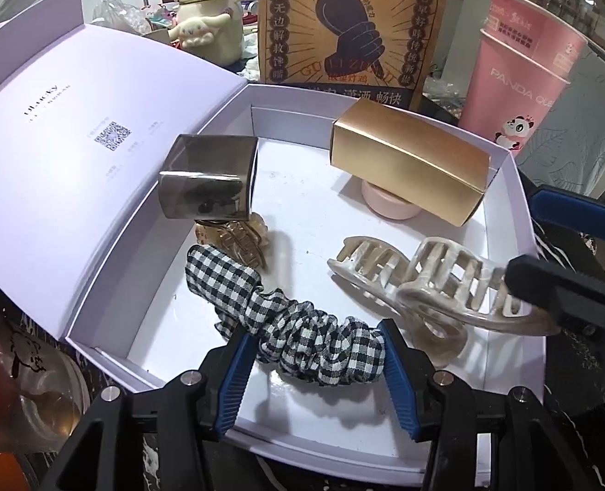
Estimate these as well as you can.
If I'm looking through this camera, how far away is the point at (375, 64)? Use centimetres. Round it. Don't use digits. -> twenty centimetres
If you measured from the camera, would the point at (249, 27) or the point at (438, 395) be closer? -> the point at (438, 395)
Where along the depth axis is the point at (207, 347), counting from the camera? Use centimetres. Round it. Don't use digits. -> fifteen centimetres
The point at (142, 345) and the point at (231, 159): which of them is farther from the lens? -> the point at (142, 345)
Depth to the point at (423, 457), please. Use centimetres. Round it. Don't use digits. -> eleven centimetres
Distance of the point at (231, 159) relative to the point at (438, 395)? Use centimetres. Round it. Don't use digits. -> twelve centimetres
